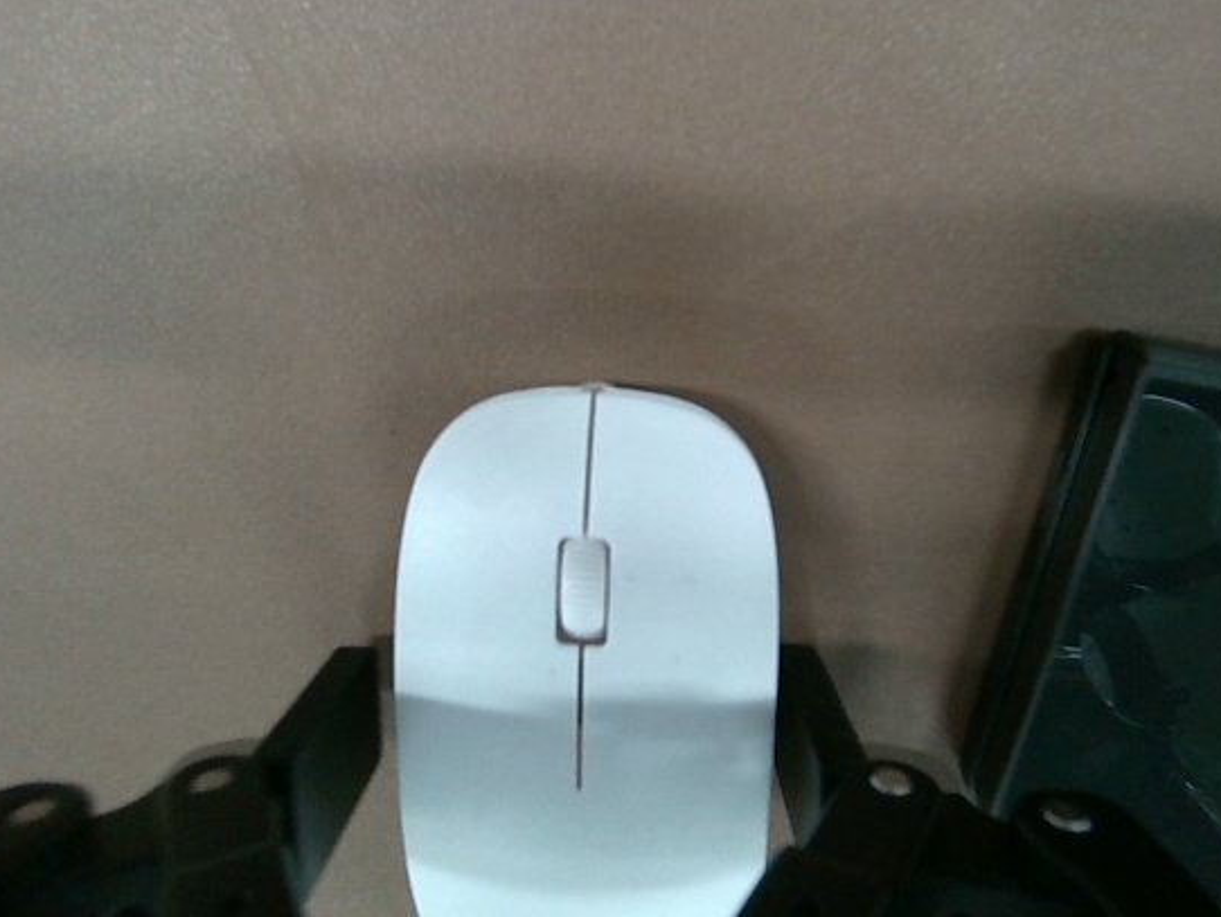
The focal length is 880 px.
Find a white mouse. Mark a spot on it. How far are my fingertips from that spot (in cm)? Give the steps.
Where the fingertips would meet: pixel (574, 716), depth ≈ 16.4 cm
White mouse: pixel (589, 568), depth ≈ 12.1 cm
Ahead = object depth − fingertip depth = 12.1 − 16.4 = -4.3 cm
Right of the fingertips ≈ 0.5 cm
Down from the fingertips ≈ -3.7 cm
Straight-line distance = √(ahead² + right² + down²) = √((-4.3)² + 0.5² + (-3.7)²) = 5.7 cm
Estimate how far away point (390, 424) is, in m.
0.139
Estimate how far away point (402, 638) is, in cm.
12.5
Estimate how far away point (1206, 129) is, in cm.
11.9
